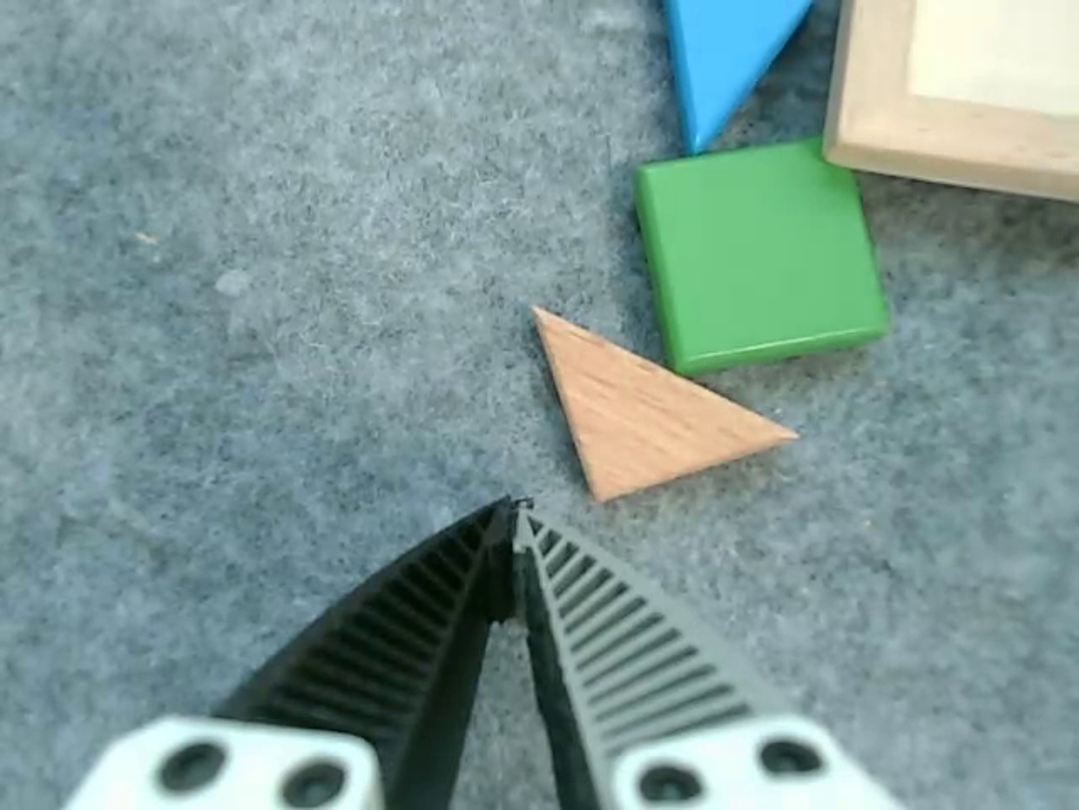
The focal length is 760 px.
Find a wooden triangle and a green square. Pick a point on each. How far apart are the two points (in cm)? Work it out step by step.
Wooden triangle: pixel (646, 426), depth ≈ 12.6 cm
Green square: pixel (759, 245), depth ≈ 12.6 cm
Difference across the image ≈ 3.5 cm
Depth difference = 12.6 - 12.6 = 0.0 cm
Distance = sqrt(difference across the image^2 + depth difference^2) = sqrt(3.5^2 + 0.0^2) = 3.5 cm
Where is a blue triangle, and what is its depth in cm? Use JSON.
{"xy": [725, 41], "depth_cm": 12.9}
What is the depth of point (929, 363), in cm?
13.2
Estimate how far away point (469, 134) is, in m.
0.139
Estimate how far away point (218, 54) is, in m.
0.143
